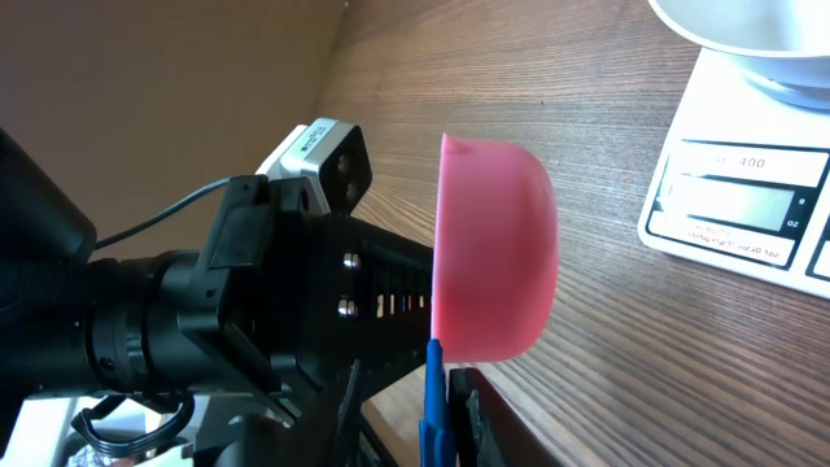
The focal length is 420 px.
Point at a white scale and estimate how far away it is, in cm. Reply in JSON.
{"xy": [735, 209], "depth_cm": 20.7}
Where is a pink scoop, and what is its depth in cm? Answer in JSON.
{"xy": [497, 239], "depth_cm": 11.1}
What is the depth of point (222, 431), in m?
0.331
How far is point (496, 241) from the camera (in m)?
0.111
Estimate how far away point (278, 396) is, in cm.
15.8
